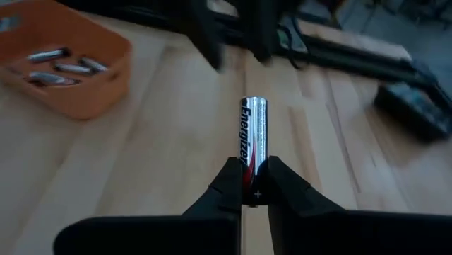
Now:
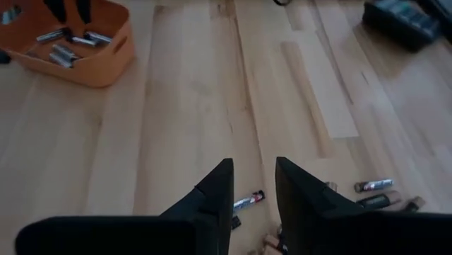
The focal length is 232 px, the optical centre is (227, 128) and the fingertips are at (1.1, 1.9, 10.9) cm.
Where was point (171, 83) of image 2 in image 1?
[160, 129]
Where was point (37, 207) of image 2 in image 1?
out of view
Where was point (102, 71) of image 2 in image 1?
[85, 102]
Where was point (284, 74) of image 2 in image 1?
[288, 141]
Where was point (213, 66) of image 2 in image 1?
[211, 118]
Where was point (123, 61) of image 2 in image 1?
[111, 96]
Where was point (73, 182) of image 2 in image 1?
out of view
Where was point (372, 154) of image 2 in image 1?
out of view
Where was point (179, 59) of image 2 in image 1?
[175, 104]
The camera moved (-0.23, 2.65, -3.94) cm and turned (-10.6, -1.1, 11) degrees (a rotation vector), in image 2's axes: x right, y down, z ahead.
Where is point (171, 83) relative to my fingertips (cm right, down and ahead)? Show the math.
In image 1: (160, 129)
Lens distortion: small
Corrected for the turn = (160, 129) rotated by (10.6, 1.1, -11) degrees = (161, 99)
Disparity in y = 99 - 83 = 16 px
Pixels from centre = 99 - 128 = -29 px
Depth = (focal length · move down - pixels from centre · move ahead) / disparity = (232 · 2.65 - (-29) · (-3.94)) / 16 = (614.8 - 114.26) / 16 = 500.54 / 16 = 31.3 cm
Right of the camera = (x - centre x) · depth / focal length = (171 - 227) · 31.3 / 232 = -7.6 cm
Down from the camera = (y - centre y) · depth / focal length = (83 - 128) · 31.3 / 232 = -6.1 cm
Offset = (right, down, depth) - fingertips = (-7.6, -6.1, 31.3) - (1.1, 1.9, 10.9) = (-8.7, -8.0, 20.4) cm
Would closing now pinch that exact spot? no
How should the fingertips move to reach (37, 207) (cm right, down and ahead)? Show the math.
In image 1: out of view, so can't triangulate
Depth by eye ≈ 22.0 cm
Right of the camera ≈ -18.3 cm
Down from the camera ≈ 7.6 cm
Offset = (right, down, depth) - fingertips = (-18.3, 7.6, 22.0) - (1.1, 1.9, 10.9) = (-19.4, 5.7, 11.1) cm
Would closing now pinch that exact spot? no
